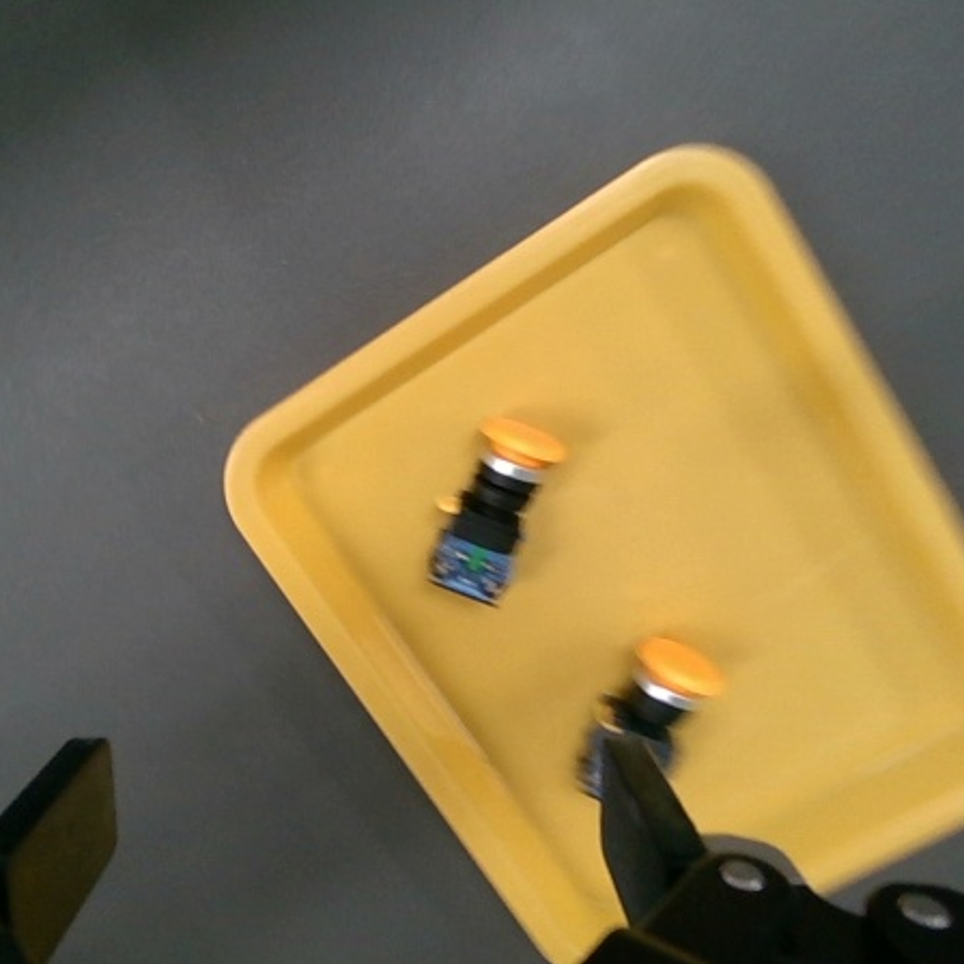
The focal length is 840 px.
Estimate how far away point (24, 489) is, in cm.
41.6
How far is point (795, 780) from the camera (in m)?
0.416
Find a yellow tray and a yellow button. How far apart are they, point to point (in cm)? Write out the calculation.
Yellow tray: at (745, 504), depth ≈ 38.9 cm
Yellow button: at (515, 440), depth ≈ 36.0 cm
Gap in the image plane ≈ 11.6 cm
Depth gap = 38.9 - 36.0 = 2.9 cm
Straight-line distance = sqrt(gap in the image plane^2 + depth gap^2) = sqrt(11.6^2 + 2.9^2) = 12.0 cm
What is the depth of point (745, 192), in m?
0.338
